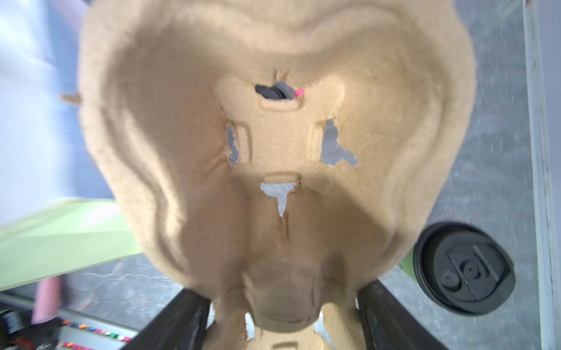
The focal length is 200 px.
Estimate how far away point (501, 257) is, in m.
0.20
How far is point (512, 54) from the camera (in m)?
0.36
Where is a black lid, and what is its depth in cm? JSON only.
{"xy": [464, 269], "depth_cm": 19.8}
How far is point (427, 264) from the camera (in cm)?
21.0
